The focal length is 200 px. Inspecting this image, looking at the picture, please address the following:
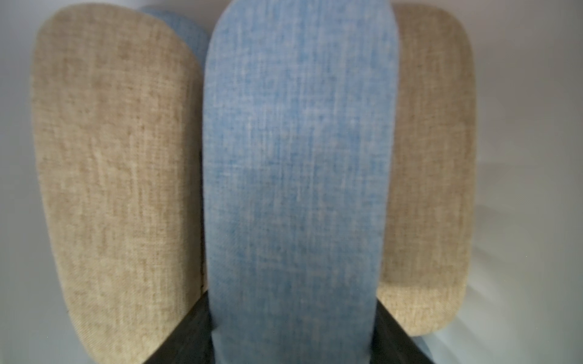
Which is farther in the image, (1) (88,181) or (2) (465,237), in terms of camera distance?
(2) (465,237)

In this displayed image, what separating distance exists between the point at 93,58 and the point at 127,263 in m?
0.07

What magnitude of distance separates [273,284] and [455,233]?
9.2 cm

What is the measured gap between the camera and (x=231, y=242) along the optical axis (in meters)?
0.06

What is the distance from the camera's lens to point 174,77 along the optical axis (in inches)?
2.65

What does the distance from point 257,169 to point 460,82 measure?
0.10 m

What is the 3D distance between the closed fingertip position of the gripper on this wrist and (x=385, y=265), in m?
0.05

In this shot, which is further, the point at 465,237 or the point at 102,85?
the point at 465,237

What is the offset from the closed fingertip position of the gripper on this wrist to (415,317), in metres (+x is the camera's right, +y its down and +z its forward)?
(0.069, 0.017, 0.014)

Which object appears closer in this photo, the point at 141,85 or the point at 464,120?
the point at 141,85

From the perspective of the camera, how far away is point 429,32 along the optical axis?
86 millimetres

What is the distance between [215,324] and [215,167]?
0.05 m

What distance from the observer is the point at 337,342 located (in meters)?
0.06

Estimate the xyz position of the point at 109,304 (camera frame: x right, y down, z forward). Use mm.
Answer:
(-72, 47, 84)

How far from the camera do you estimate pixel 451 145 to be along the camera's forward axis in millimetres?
90

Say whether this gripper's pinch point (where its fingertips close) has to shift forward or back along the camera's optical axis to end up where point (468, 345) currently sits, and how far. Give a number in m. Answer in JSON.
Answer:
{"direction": "forward", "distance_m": 0.022}

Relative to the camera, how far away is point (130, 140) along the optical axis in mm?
68

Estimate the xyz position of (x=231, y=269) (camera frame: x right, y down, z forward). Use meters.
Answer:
(-0.017, 0.026, 0.065)

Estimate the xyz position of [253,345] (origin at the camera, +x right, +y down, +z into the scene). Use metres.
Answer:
(-0.010, 0.050, 0.067)

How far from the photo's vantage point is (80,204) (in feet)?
0.24

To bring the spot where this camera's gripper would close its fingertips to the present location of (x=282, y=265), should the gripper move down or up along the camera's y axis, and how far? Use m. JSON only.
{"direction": "up", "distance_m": 0.028}

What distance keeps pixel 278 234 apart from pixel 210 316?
4.3 centimetres

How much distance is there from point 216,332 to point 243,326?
0.045 ft

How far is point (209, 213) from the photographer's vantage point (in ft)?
0.22

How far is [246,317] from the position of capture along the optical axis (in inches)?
2.59
